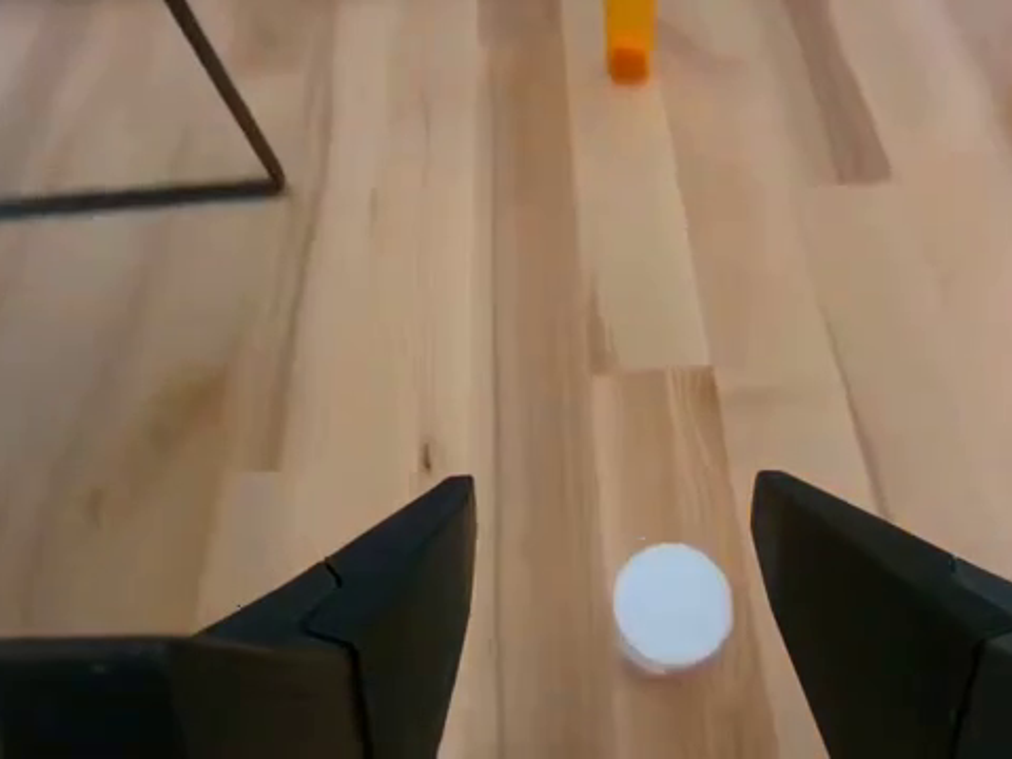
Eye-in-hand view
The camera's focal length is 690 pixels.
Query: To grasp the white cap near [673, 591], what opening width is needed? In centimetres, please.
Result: approx. 2.5 centimetres
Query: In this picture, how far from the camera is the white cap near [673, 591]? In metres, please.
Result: approx. 0.149 metres
